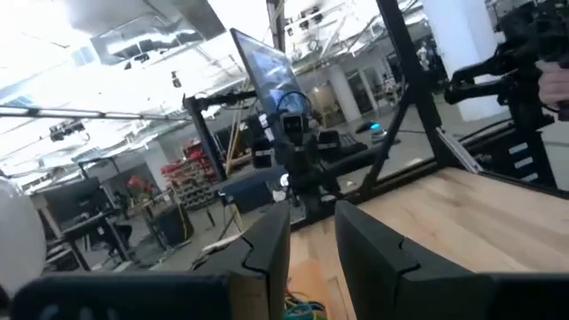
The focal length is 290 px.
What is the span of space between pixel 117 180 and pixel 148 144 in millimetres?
705

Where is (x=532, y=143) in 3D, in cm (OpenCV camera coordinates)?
(55.9, -4.4, 64.8)

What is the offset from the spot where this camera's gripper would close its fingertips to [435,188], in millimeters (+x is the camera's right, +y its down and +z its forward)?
(268, 29, 429)

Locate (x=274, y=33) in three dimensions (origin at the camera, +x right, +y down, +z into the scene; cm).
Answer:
(-18.2, -183.2, 406.5)

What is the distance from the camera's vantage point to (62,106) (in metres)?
4.089

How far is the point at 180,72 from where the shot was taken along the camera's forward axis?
4.331m

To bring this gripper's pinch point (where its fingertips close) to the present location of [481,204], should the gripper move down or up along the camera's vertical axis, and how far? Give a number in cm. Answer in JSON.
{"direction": "down", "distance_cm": 4.5}

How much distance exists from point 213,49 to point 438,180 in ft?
14.323

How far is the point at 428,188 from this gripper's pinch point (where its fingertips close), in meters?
0.509

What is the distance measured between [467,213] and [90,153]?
506.7 centimetres

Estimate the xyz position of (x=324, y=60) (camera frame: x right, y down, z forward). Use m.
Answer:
(0.609, -1.640, 4.631)

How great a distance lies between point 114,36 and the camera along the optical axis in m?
3.499

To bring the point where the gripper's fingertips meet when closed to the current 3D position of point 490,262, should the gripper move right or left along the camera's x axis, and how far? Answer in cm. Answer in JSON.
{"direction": "right", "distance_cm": 22.3}

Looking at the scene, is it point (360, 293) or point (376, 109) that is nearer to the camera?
point (360, 293)

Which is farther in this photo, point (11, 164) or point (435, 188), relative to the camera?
point (11, 164)

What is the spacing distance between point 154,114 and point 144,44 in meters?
1.111

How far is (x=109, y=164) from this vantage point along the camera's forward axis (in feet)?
14.254

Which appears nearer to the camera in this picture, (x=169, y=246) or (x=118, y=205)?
(x=169, y=246)

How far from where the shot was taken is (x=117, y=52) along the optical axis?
3.745 meters

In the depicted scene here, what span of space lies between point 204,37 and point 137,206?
8.409 ft

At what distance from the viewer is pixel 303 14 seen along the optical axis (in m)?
4.483

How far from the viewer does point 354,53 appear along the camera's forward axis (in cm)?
457.1

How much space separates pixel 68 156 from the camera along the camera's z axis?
4238mm

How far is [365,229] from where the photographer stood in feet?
0.260

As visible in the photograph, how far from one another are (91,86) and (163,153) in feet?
4.402

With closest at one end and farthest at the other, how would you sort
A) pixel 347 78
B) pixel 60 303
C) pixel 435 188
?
pixel 60 303 < pixel 435 188 < pixel 347 78

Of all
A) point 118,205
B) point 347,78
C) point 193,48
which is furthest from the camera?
point 347,78
